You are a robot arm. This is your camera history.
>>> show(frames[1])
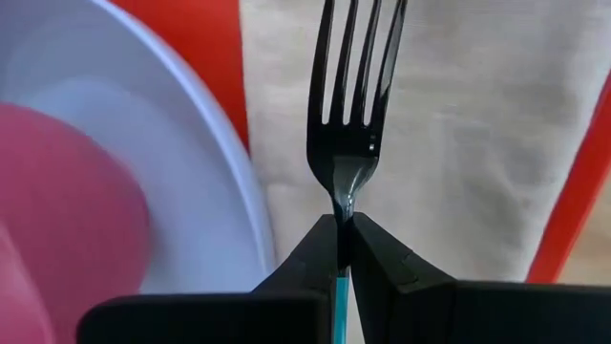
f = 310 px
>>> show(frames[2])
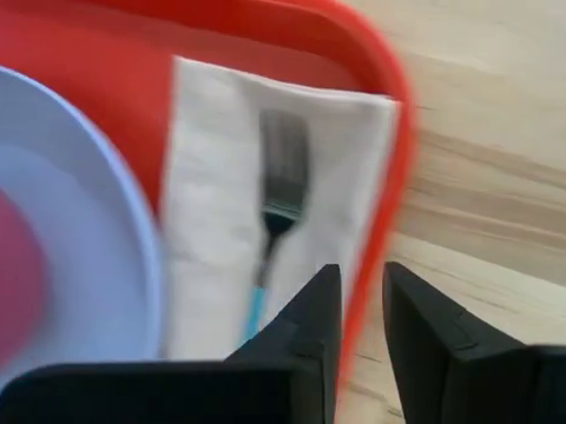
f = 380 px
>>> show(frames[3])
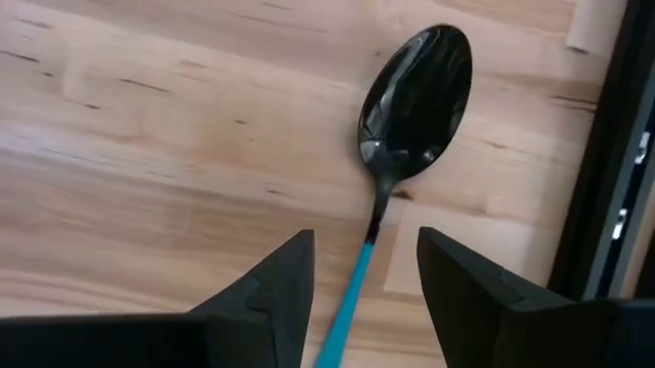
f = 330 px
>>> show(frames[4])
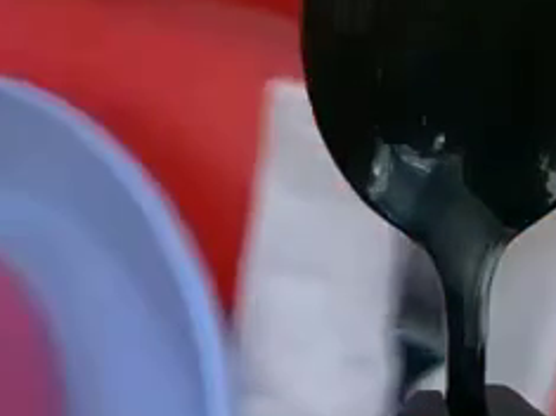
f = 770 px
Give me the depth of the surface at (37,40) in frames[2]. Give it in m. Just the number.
0.27
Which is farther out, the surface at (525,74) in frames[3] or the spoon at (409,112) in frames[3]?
surface at (525,74) in frames[3]
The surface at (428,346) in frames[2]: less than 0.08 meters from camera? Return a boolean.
true
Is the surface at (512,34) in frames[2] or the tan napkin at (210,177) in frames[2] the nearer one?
surface at (512,34) in frames[2]
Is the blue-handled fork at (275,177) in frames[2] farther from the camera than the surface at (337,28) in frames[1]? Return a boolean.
true
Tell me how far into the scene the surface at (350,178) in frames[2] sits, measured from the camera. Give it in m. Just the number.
0.18
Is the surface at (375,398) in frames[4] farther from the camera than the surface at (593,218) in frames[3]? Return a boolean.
true
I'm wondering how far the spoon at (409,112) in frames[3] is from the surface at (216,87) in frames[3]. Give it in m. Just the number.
0.08
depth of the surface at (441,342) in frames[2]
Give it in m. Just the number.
0.06
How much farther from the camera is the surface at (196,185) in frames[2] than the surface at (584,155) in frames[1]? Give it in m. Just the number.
0.14
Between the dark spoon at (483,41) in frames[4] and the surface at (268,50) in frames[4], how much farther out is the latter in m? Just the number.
0.19
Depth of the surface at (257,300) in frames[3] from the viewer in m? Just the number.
0.06
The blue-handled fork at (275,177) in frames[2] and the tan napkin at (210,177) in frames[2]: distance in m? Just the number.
0.04
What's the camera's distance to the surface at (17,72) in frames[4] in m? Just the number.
0.36
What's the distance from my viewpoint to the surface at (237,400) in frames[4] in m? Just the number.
0.27
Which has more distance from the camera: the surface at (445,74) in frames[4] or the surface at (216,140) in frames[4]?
surface at (216,140) in frames[4]
